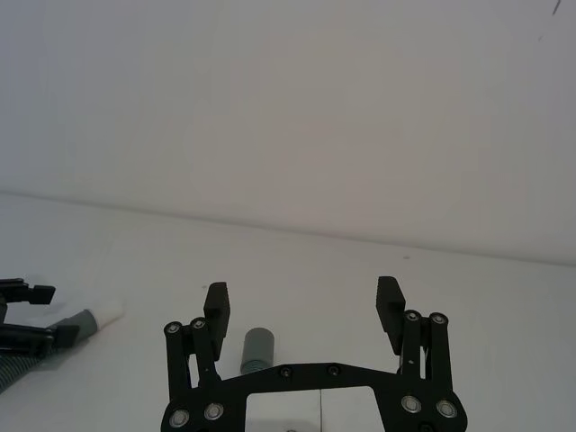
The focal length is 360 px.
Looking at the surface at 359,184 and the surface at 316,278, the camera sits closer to the surface at 316,278.
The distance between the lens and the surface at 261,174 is 56.3 cm.
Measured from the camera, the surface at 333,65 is 46.0 cm away.
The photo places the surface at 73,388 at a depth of 29.4 cm.
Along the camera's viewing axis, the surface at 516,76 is 43.0 cm out.
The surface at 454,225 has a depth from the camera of 52.3 cm.
